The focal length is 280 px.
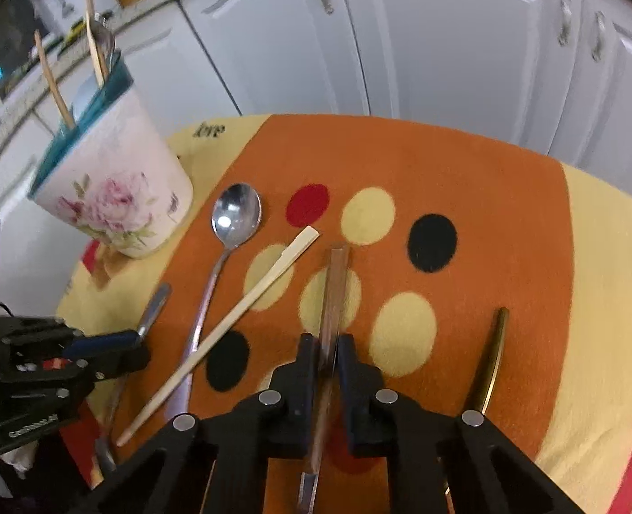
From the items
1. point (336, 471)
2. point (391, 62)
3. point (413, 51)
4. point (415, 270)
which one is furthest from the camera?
point (391, 62)

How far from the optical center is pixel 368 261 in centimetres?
14.6

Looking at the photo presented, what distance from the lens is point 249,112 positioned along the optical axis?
0.82 m

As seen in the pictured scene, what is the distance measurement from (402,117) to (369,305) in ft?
2.01

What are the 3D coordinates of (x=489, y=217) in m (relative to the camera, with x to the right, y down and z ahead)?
(0.101, -0.024, 0.138)

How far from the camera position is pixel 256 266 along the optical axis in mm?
165

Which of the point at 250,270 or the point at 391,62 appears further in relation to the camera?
the point at 391,62

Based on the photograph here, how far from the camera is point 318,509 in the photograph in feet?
0.29

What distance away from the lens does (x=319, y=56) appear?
1.737 feet

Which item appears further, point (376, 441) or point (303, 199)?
point (303, 199)

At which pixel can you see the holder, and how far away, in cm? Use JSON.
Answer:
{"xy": [115, 187], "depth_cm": 14.3}

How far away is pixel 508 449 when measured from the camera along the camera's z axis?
0.155 feet

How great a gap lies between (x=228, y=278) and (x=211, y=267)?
1.8 cm

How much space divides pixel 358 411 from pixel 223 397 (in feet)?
0.29

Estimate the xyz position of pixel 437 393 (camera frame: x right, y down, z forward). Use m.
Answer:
(0.054, 0.060, 0.105)

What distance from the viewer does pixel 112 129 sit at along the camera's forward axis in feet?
0.40

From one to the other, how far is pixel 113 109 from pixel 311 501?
0.780ft

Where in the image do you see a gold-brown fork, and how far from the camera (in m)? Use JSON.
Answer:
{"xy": [490, 353], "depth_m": 0.104}

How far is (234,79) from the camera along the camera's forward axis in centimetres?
68.9
